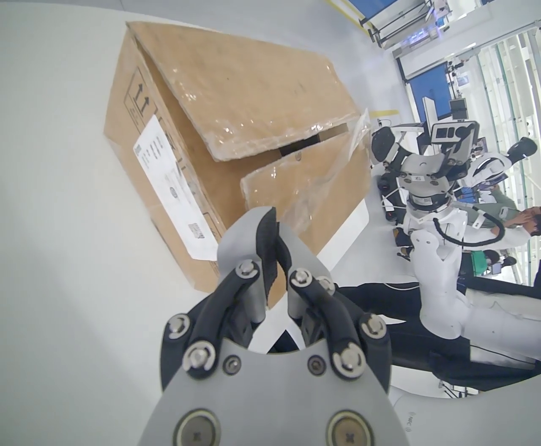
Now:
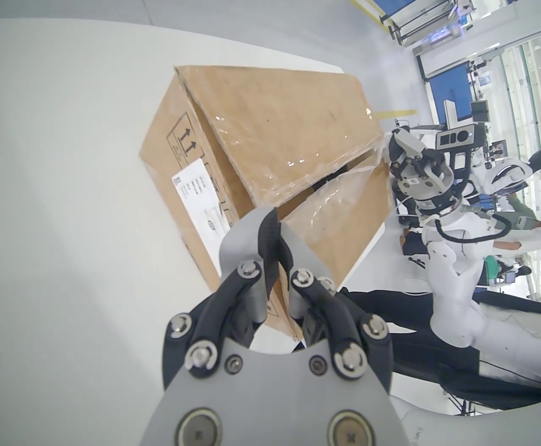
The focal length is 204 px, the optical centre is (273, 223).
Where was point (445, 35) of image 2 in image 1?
[423, 37]
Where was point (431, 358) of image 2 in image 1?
[421, 347]
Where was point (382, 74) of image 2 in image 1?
[363, 75]
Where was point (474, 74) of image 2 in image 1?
[452, 74]
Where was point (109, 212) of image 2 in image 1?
[70, 190]
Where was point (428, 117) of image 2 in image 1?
[410, 116]
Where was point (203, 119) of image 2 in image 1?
[154, 69]
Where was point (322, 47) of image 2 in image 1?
[303, 48]
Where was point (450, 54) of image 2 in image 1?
[429, 55]
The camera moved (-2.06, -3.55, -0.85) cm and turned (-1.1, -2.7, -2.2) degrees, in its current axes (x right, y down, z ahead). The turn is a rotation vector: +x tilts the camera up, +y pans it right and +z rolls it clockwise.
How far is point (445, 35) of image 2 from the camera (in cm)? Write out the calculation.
In image 1: (423, 37)
Lens distortion: too large to triangulate
Estimated depth ≈ 352.3 cm
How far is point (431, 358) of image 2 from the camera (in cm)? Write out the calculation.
In image 1: (421, 347)
Lens distortion: too large to triangulate
Estimated depth ≈ 74.5 cm
